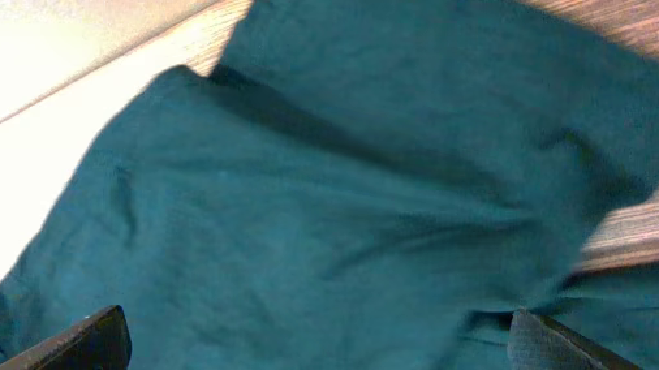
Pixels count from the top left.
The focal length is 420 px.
<question>depth check: point [29, 223] beyond point [567, 242]? Return a boolean.</question>
<answer>true</answer>
<question>Depth estimate for point [629, 128], please.</question>
<answer>approx. 22.3 cm</answer>
<question>What's the camera depth reading for point [403, 149]?</question>
<answer>approx. 26.5 cm</answer>
<question>Can you measure point [29, 223] to point [222, 160]?</question>
<answer>approx. 21.1 cm</answer>
